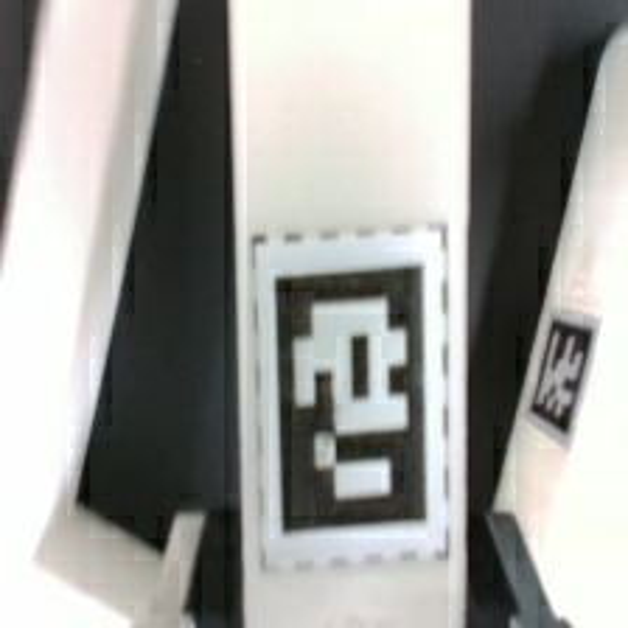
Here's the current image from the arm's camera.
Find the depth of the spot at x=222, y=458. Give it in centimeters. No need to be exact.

Roughly 15 centimeters.

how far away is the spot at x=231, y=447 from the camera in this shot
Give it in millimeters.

It's roughly 148 millimeters from the lens.

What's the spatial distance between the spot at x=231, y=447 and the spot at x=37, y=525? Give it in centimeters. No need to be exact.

Approximately 6 centimeters.

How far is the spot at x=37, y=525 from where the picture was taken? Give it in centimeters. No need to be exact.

About 13 centimeters.

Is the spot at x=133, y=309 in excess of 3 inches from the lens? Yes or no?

yes

